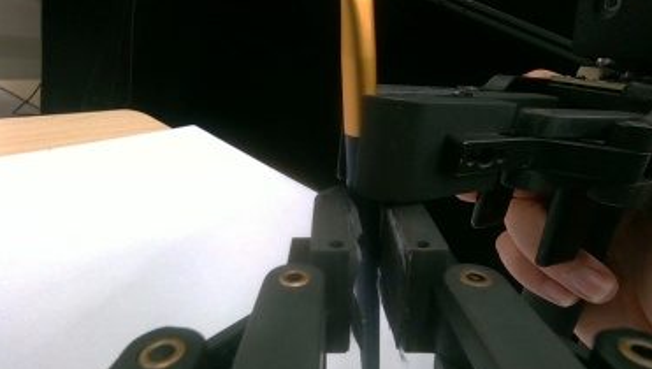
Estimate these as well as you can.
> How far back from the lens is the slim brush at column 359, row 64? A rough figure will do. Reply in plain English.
Looks like 9 cm.
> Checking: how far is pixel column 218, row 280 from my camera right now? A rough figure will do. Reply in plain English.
Maybe 28 cm.
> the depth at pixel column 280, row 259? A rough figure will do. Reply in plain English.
I'd estimate 34 cm.
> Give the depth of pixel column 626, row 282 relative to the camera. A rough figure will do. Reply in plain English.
The depth is 15 cm.
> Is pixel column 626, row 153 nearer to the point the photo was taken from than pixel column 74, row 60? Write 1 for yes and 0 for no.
1
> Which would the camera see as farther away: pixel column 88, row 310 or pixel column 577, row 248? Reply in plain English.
It's pixel column 88, row 310.
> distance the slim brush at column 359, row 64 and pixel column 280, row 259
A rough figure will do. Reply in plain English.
It's about 27 cm.
